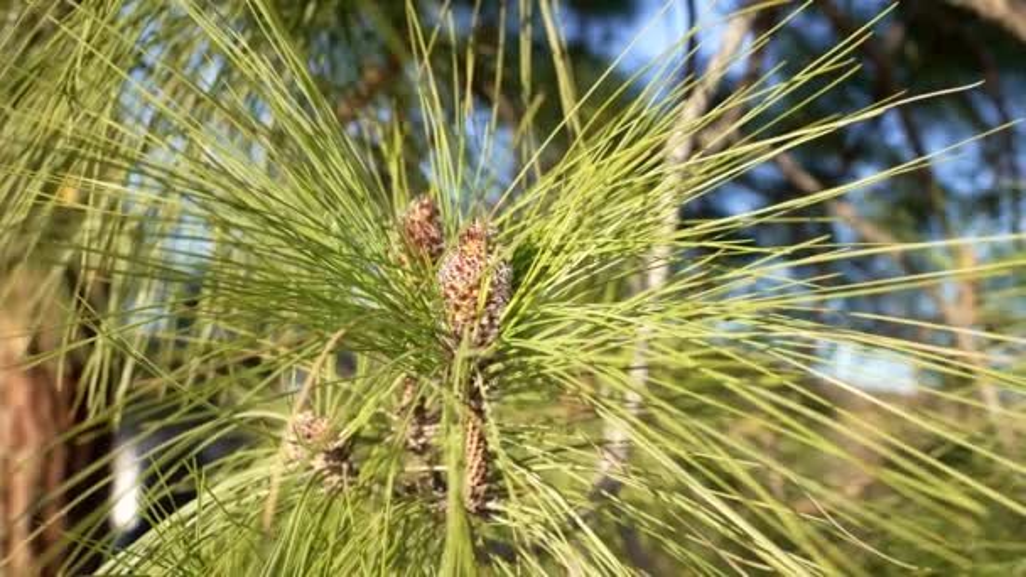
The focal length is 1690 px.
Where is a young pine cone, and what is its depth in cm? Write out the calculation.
Location: (473, 282)
Opposite edges: (475, 223), (476, 346)
Apparent size = √((476 - 475)² + (346 - 223)²) = 123 px
Physical size ≈ 3.3 cm
Distance = focal length · physical size / apparent size = 1690 · 3.3 / 123 = 45.3 cm
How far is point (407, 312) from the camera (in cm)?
45.6
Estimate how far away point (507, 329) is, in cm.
45.4
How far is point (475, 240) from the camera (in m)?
0.45
